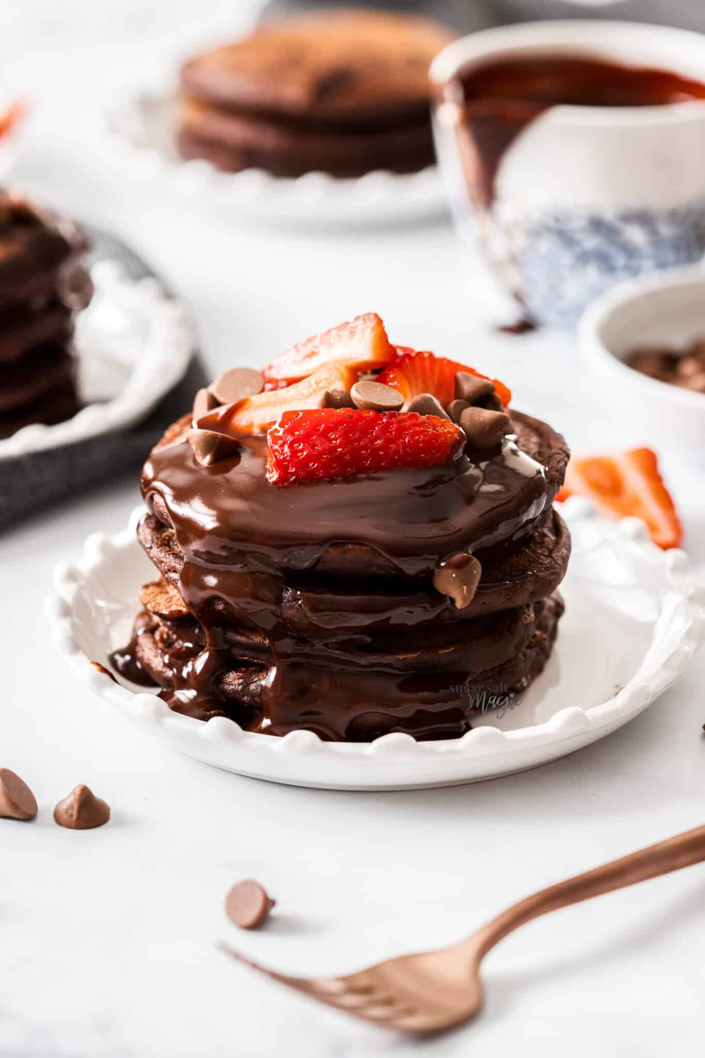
**Do you know how wide the chocolate pancake located at (350, 582) is?**
81 mm

**Which of the sliced strawberry located at (355, 442) and the blurred stack of pancakes in background located at (315, 95) is at the greater distance from the camera?**
the blurred stack of pancakes in background

**Give me a length estimate for the blurred stack of pancakes in background located at (315, 95).**
90 mm

**Hey, which is nearer the camera, the white scalloped plate located at (259, 186) or the chocolate pancake located at (350, 582)?**
the chocolate pancake

**From the image, estimate how long the sliced strawberry located at (355, 442) really is.**
36 mm

